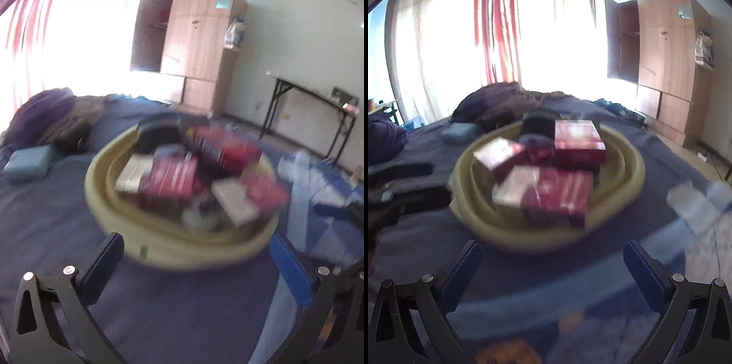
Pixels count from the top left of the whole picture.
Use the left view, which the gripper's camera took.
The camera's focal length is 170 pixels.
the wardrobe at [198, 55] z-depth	133.2 centimetres
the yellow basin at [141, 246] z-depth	13.8 centimetres
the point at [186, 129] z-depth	23.5 centimetres
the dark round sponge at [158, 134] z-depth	23.0 centimetres
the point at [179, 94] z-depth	165.4 centimetres
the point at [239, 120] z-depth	181.9 centimetres
